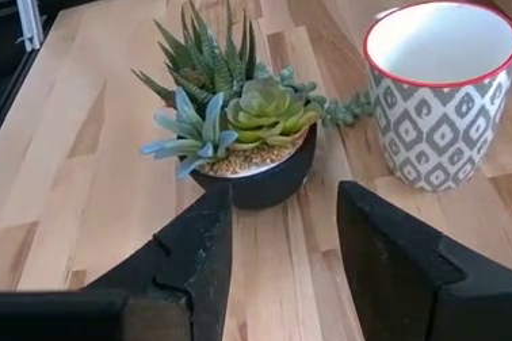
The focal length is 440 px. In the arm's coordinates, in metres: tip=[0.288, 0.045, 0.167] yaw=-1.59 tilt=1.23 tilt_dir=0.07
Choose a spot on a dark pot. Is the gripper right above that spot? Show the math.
Dark pot: pixel (267, 187)
Where the gripper would land: below the image
Error right in the image: about -0.029 m
Error up in the image: about 0.123 m
Image right, in the arm's axes = (cos(yaw), sin(yaw)) = (cos(-1.59), sin(-1.59)) = (-0.019, -1.000)
Image up, in the arm's axes = (-sin(yaw), cos(yaw)) = (1.000, -0.019)
Move = error right * image right + error up * image up = -0.029 * (-0.019, -1.000) + 0.123 * (1.000, -0.019) = (0.124, 0.027) m
New position = tip + move = (0.288, 0.045) + (0.124, 0.027) = (0.412, 0.072) m
Distance to move = sqrt(0.124^2 + 0.027^2) = 0.127 m
Lined up (within 0.02 m)? 0.127 >= 0.02, so no
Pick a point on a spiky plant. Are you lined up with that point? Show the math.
Spiky plant: pixel (209, 69)
Where the gripper would land: below the image
Error right in the image: about -0.054 m
Error up in the image: about 0.181 m
Image right, in the arm's axes = (cos(yaw), sin(yaw)) = (cos(-1.59), sin(-1.59)) = (-0.019, -1.000)
Image up, in the arm's axes = (-sin(yaw), cos(yaw)) = (1.000, -0.019)
Move = error right * image right + error up * image up = -0.054 * (-0.019, -1.000) + 0.181 * (1.000, -0.019) = (0.182, 0.051) m
New position = tip + move = (0.288, 0.045) + (0.182, 0.051) = (0.470, 0.096) m
Distance to move = sqrt(0.182^2 + 0.051^2) = 0.189 m
Lined up (within 0.02 m)? 0.189 >= 0.02, so no
